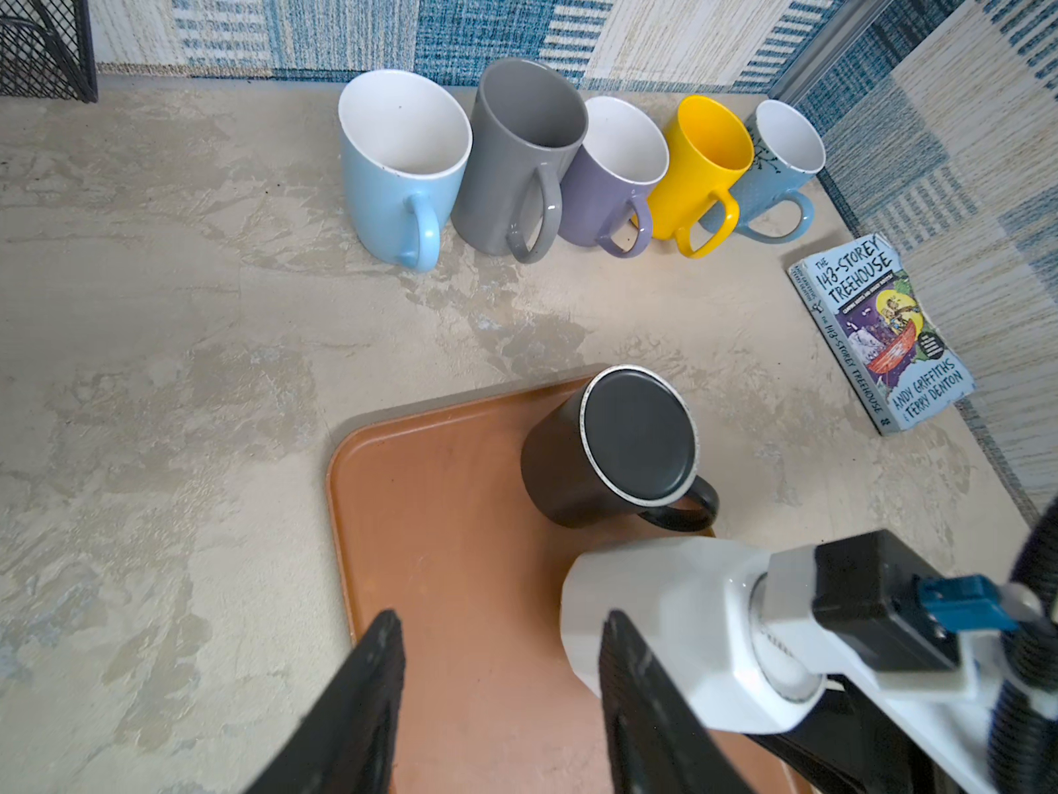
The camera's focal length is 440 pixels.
**With x increasing rightward in the image, would sorting the list [the book at (908,376), the lilac mug at (635,153)] by descending x leave it unchanged?**
Yes.

**If the book at (908,376) were perfectly sharp in this shot, would any blur on the black mug at (613,450) come from it being behind the focus or in front of the focus?**
In front of the focus.

**If a visual-servo error is the black mug at (613,450)'s pixel position minus the blue mug at (406,125)'s, does the x part of that error point right or left?**
Right.

**If a horizontal line swept down the image from its top edge, which would it touch first, the lilac mug at (635,153) or the book at (908,376)?**
The lilac mug.

**Which way, right or left in the camera's view, would the book at (908,376) move if kicked on the side turned toward the black mug at (613,450)?**
Right.

**If I tell someone standing where the camera is to look left of the blue mug at (406,125) to find the lilac mug at (635,153), is that correct advice?**
No.

